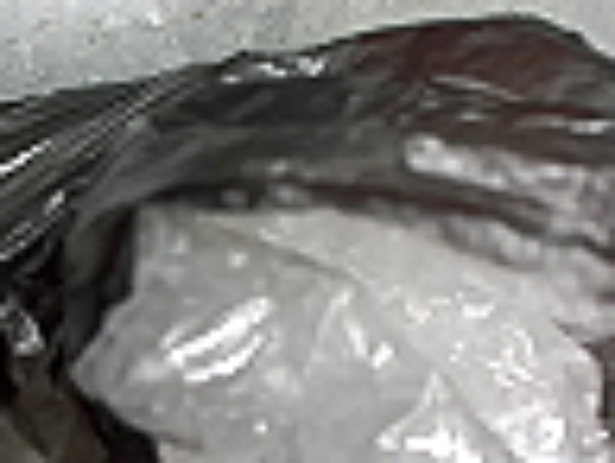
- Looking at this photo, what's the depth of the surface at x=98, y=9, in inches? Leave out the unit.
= 10.2
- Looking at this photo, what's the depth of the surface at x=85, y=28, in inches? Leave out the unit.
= 10.1
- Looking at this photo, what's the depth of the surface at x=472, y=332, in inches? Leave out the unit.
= 6.2
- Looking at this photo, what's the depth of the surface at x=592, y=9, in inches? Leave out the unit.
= 20.2
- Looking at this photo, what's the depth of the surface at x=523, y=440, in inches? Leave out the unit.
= 6.5
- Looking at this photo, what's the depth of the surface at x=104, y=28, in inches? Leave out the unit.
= 10.3
